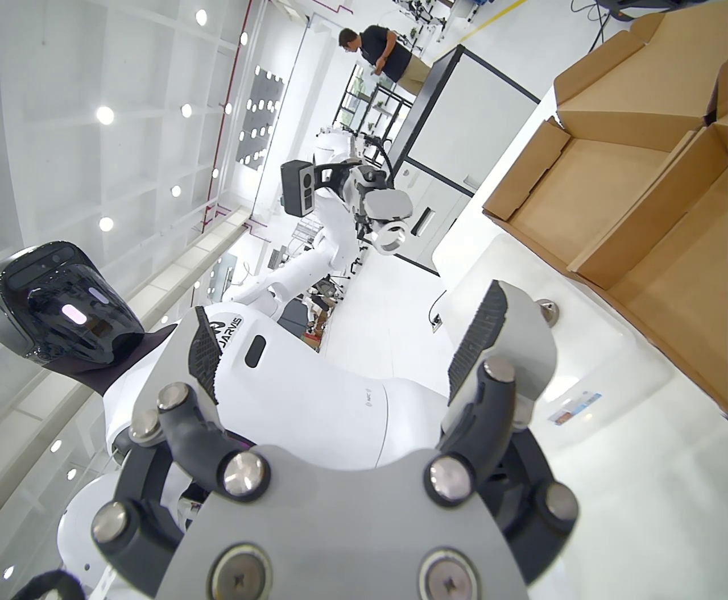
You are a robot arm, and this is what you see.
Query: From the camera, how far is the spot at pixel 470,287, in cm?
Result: 66.1 cm
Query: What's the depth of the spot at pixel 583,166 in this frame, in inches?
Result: 18.4 in
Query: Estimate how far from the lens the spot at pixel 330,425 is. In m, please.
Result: 0.441 m
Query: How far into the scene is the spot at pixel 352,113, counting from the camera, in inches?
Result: 236.1 in
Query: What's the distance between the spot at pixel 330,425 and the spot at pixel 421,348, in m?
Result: 2.004 m
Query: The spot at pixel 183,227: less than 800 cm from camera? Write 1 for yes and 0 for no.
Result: 1
